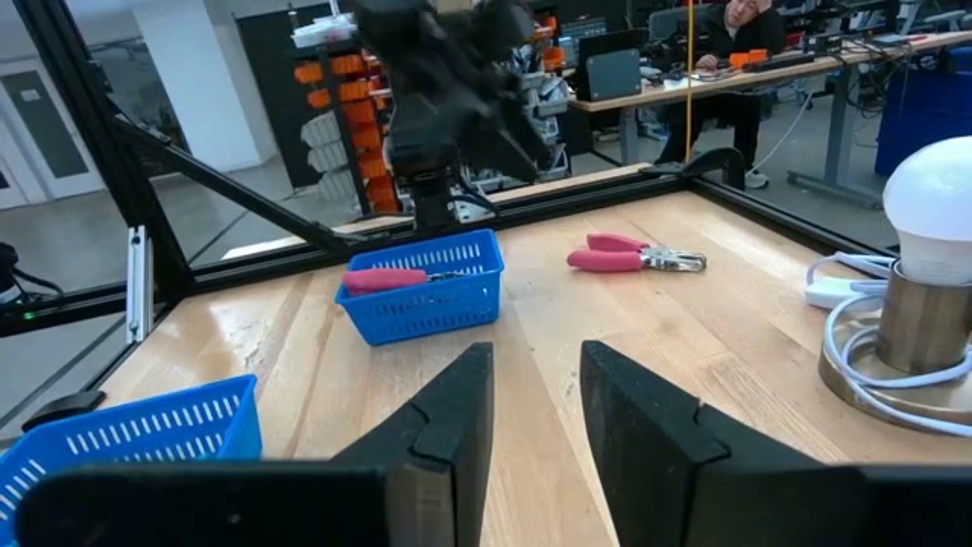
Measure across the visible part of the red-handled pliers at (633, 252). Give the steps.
Physical size ≈ 12.4 cm
Endpoints: (571, 252), (696, 252)
Apparent size = 696 - 571 = 125 px
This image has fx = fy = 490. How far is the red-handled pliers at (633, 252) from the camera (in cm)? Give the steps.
Depth = focal length · physical size / apparent size = 490 · 12.4 / 125 = 48.6 cm
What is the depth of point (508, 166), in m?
0.419
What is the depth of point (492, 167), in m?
0.422
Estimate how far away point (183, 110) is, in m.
4.305
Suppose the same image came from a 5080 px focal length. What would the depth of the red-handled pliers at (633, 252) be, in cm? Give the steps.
Depth = focal length · physical size / apparent size = 5080 · 12.4 / 125 = 503.9 cm
